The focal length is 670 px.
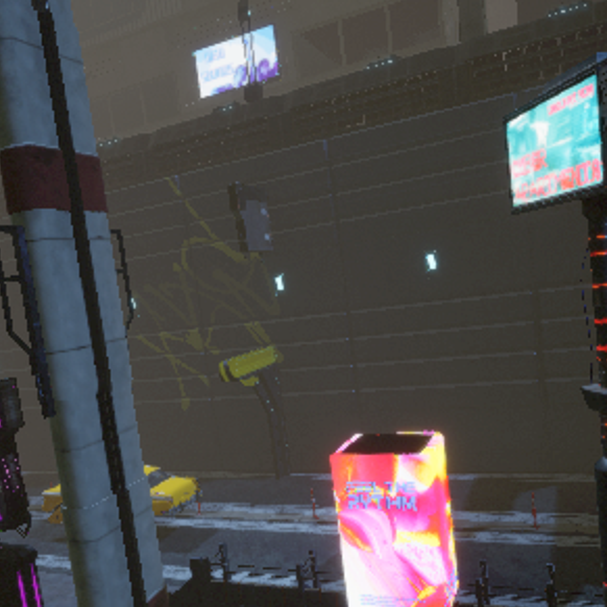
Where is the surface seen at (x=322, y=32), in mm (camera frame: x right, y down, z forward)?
(731, -14922, 39549)

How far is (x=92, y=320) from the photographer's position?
12.3 m

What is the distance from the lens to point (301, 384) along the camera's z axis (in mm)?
24900

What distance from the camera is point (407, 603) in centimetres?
1211

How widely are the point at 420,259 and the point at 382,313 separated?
2.18 meters

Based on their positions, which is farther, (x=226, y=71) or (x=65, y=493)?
(x=226, y=71)

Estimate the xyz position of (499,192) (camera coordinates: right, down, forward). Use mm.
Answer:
(5905, -3302, 22214)

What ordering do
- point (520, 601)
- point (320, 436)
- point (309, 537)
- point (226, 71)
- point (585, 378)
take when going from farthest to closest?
point (226, 71), point (320, 436), point (585, 378), point (309, 537), point (520, 601)

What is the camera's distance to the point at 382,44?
38452 millimetres

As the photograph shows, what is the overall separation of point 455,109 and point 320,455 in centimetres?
1270

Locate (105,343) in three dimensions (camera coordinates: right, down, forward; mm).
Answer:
(-3915, 790, 12666)

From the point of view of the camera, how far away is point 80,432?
11702mm

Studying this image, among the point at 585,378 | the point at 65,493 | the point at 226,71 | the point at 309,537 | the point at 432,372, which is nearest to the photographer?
the point at 65,493

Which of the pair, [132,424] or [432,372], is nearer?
[132,424]

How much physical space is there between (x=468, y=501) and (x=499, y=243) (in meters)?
8.18

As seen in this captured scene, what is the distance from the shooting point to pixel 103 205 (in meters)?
13.1

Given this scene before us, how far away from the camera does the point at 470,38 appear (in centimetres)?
2504

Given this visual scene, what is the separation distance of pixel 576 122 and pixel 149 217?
64.5 ft

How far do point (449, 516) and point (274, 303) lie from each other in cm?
1003

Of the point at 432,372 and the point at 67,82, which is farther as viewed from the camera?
the point at 432,372

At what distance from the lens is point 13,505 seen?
13.2 meters

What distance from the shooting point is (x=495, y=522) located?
1851cm

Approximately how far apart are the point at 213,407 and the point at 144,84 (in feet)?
84.4
